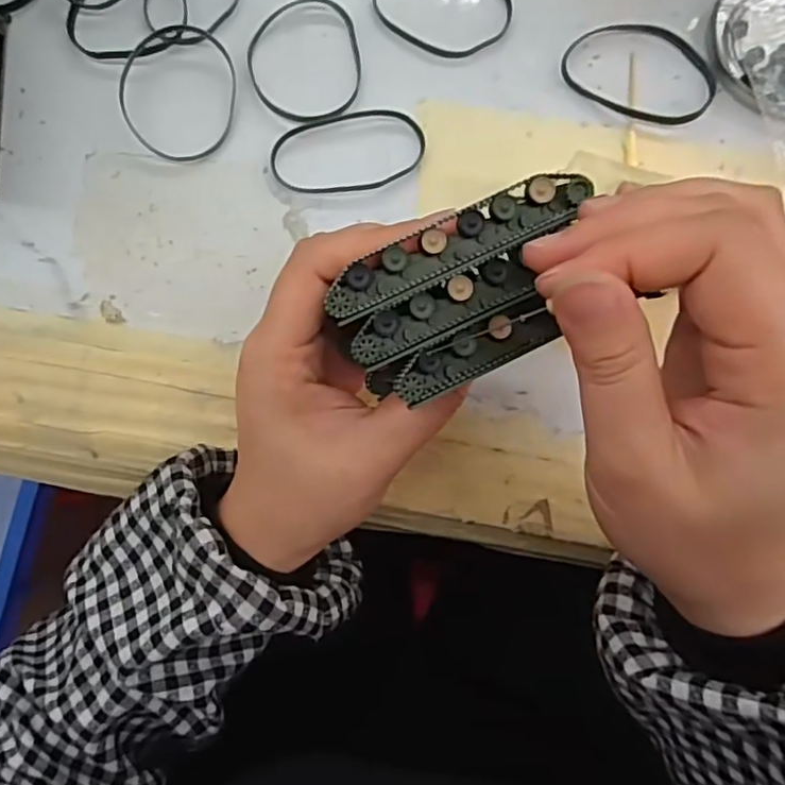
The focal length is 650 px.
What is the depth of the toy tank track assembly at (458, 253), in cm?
20.6
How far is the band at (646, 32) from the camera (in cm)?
30.7
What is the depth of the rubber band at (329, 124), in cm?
31.1
